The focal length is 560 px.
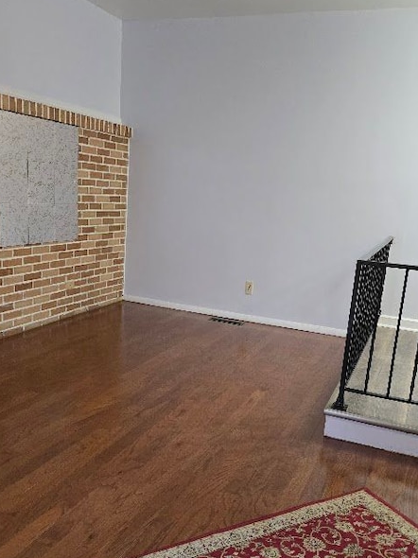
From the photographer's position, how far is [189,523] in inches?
81.2

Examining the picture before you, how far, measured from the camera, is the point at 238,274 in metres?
5.29

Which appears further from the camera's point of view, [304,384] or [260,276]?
[260,276]

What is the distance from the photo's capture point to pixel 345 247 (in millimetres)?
4879

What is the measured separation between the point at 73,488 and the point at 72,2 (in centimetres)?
403

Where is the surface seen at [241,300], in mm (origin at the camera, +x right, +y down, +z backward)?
(309, 205, -5306)

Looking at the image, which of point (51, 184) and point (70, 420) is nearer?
point (70, 420)

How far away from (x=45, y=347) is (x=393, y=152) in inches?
124

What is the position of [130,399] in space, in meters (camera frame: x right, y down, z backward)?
(-0.45, 0.69, -3.19)

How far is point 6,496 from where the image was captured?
2169mm

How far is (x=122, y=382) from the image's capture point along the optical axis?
11.3 ft

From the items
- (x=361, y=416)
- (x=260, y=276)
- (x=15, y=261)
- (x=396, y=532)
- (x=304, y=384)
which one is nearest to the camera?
(x=396, y=532)

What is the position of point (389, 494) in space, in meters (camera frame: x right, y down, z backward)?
(0.78, 0.93, -2.37)

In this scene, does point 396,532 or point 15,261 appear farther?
point 15,261

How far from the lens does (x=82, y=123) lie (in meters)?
4.89

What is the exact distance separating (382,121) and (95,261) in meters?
2.79

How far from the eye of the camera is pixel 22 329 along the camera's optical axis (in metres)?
4.46

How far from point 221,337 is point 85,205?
1710 mm

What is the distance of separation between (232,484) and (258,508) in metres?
0.20

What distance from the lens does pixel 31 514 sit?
2.07 m

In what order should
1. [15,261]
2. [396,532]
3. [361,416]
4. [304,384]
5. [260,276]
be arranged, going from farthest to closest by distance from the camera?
1. [260,276]
2. [15,261]
3. [304,384]
4. [361,416]
5. [396,532]

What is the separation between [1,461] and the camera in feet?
8.01

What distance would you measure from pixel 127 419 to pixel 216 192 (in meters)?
2.87
